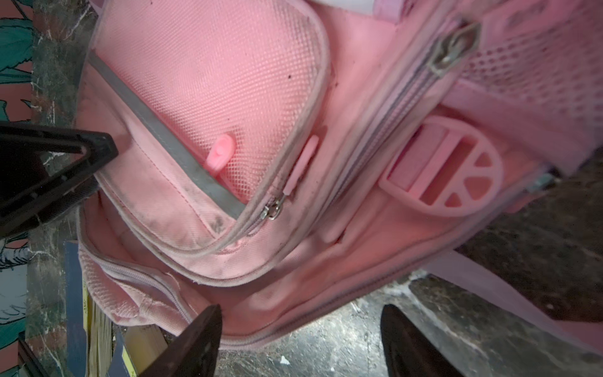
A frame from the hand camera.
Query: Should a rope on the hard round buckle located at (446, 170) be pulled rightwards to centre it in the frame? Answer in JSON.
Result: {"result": "no"}
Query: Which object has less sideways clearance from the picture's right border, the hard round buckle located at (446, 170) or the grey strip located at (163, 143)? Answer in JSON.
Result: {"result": "the hard round buckle"}
